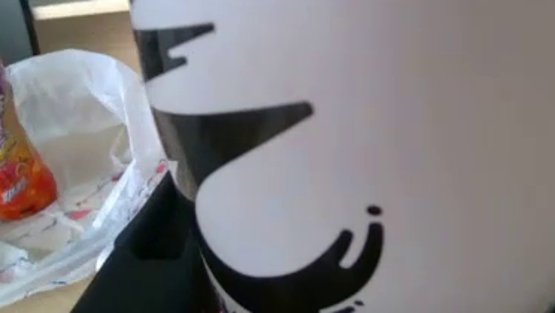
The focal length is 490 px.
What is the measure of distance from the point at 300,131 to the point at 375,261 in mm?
20

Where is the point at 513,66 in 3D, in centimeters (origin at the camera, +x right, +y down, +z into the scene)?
(2.5, -1.0, 4.9)

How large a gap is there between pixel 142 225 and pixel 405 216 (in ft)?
0.174

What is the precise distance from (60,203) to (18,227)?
1.81 inches

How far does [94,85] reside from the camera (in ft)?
1.885

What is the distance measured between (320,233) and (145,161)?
44.1 centimetres

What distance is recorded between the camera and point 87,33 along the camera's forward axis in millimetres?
872

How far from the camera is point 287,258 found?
0.219ft

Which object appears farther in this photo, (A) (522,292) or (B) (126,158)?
(B) (126,158)

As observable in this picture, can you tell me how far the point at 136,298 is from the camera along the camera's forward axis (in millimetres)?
78

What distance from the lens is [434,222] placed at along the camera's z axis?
59mm

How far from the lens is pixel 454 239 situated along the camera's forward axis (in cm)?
6.0

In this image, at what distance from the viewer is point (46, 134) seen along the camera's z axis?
0.621 m

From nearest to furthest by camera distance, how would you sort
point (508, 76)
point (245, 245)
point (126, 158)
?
point (508, 76)
point (245, 245)
point (126, 158)

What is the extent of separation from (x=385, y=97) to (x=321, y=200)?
1.6 cm

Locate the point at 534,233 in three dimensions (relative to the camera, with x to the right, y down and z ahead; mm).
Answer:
(33, 10, 60)

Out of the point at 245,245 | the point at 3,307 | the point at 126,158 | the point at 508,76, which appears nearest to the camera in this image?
the point at 508,76

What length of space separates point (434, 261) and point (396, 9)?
0.108 feet

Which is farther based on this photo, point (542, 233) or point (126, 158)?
point (126, 158)

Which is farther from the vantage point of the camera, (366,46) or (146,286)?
(146,286)

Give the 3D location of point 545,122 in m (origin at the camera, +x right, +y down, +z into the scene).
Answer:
(0.030, -0.004, 0.052)

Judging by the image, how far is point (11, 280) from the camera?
452mm

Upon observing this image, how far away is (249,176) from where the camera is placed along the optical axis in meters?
0.062
